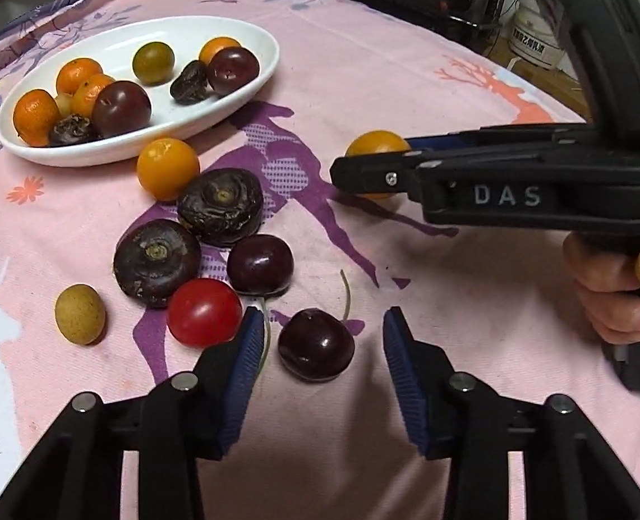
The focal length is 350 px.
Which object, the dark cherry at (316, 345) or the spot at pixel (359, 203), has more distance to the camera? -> The spot at pixel (359, 203)
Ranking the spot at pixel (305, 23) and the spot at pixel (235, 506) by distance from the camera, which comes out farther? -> The spot at pixel (305, 23)
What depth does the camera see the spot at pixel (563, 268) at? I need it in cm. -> ~18.4 centimeters
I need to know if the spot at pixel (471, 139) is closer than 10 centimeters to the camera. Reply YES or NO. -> NO
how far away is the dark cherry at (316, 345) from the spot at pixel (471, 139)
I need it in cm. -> ~13.0 centimeters
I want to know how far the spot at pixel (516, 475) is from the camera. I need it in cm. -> ~11.4 centimeters
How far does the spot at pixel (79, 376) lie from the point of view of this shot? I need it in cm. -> ~12.2 centimeters
